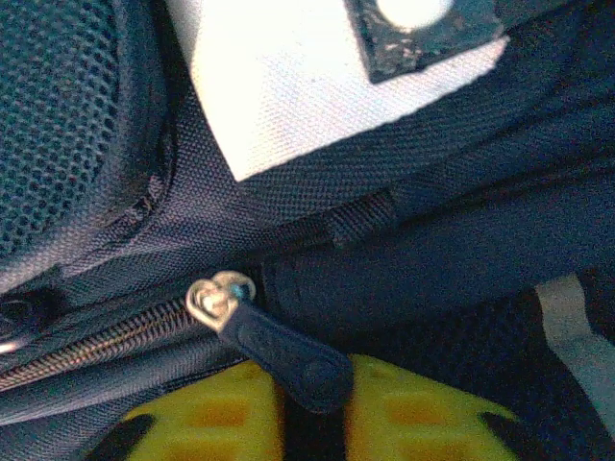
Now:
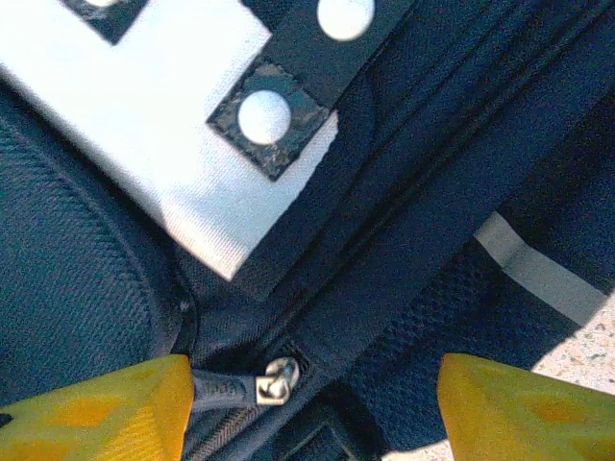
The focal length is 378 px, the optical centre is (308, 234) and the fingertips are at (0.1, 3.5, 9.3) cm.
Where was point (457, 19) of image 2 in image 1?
out of view
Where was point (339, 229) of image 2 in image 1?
[420, 192]
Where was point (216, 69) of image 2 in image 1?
out of view
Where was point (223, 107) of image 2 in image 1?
out of view
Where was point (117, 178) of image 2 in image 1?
out of view
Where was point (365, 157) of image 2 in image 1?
[501, 126]
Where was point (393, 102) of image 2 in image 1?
[585, 74]
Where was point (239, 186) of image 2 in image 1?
[325, 62]
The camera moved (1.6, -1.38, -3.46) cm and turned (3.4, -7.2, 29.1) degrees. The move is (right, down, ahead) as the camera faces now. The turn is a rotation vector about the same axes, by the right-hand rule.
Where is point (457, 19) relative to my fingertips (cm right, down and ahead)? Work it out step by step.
In image 1: out of view, so can't triangulate
Depth ~ 9.5 cm
Right of the camera = (x - centre x) * depth / focal length = (457 - 308) * 9.5 / 378 = 3.7 cm
Down from the camera = (y - centre y) * depth / focal length = (19 - 234) * 9.5 / 378 = -5.4 cm
From the fingertips = (right, down, depth) - fingertips = (3.7, -5.4, 9.5) - (0.1, 3.5, 9.3) = (3.6, -8.9, 0.2) cm
Between the fingers? no
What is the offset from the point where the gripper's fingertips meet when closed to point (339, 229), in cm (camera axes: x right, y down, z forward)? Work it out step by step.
In image 1: (420, 192)
Lens distortion: small
Corrected for the turn = (420, 192) rotated by (-3.4, 7.2, -29.1) degrees = (440, 150)
Shift in x = 440 - 339 = 101 px
Pixels from centre = 440 - 308 = 132 px
Depth = (focal length * move right - pixels from centre * move ahead) / shift = (378 * 1.6 - 132 * (-3.46)) / 101 = (604.8 - (-456.72)) / 101 = 1061.52 / 101 = 10.5 cm
Right of the camera = (x - centre x) * depth / focal length = (339 - 308) * 10.5 / 378 = 0.9 cm
Down from the camera = (y - centre y) * depth / focal length = (229 - 234) * 10.5 / 378 = -0.1 cm
From the fingertips = (right, down, depth) - fingertips = (0.9, -0.1, 10.5) - (0.1, 3.5, 9.3) = (0.8, -3.6, 1.2) cm
Between the fingers? no
